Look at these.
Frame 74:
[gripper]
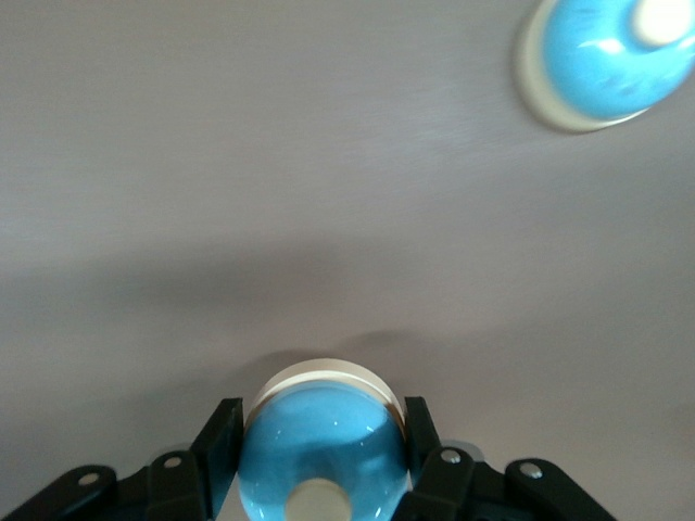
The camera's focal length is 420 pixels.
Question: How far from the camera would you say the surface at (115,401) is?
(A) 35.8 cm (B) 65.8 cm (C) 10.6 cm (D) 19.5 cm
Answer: (D)

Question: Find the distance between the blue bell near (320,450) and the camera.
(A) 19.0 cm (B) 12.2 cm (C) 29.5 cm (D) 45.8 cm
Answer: (B)

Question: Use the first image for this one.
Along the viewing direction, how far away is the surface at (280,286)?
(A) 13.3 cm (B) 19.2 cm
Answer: (B)

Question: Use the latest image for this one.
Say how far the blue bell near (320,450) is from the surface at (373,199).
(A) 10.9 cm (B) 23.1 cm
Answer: (A)

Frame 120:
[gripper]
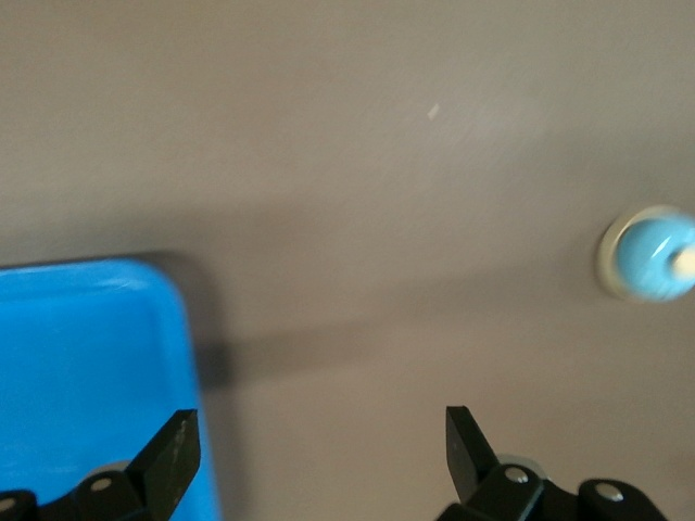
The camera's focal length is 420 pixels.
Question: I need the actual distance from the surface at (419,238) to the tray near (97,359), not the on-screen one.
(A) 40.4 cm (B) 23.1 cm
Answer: (B)

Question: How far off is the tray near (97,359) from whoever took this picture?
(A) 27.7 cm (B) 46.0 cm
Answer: (A)

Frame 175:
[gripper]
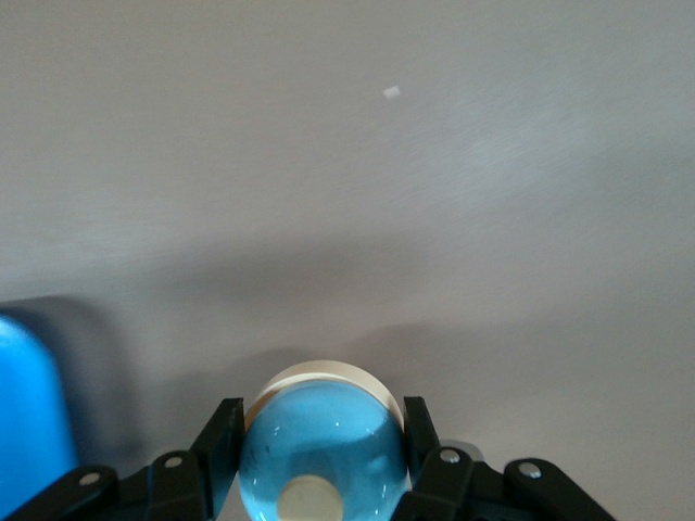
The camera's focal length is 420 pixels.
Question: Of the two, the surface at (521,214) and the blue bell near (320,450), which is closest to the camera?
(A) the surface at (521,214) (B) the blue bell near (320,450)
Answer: (B)

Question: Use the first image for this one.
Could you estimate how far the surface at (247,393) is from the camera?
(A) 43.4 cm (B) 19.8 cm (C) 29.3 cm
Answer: (B)

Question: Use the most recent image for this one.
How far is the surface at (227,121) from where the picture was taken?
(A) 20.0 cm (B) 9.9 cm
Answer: (A)

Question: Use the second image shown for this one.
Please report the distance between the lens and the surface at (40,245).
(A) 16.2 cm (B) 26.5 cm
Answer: (B)

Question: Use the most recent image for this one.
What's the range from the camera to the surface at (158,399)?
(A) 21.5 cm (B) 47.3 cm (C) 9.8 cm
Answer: (A)

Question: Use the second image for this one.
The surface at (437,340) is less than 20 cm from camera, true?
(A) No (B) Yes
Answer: (A)

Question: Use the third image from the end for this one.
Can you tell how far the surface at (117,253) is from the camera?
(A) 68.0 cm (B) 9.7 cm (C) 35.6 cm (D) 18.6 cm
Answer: (D)

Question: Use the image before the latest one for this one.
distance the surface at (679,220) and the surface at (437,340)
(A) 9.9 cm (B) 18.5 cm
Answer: (B)

